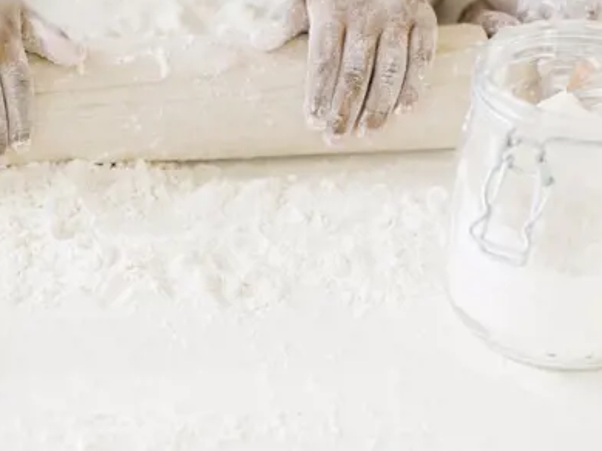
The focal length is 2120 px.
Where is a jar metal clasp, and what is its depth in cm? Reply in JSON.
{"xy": [493, 189], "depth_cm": 93.3}
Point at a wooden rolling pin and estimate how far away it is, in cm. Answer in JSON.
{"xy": [125, 111], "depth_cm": 104.0}
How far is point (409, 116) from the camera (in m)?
1.063
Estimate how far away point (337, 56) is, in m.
1.053
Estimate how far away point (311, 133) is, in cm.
105.7
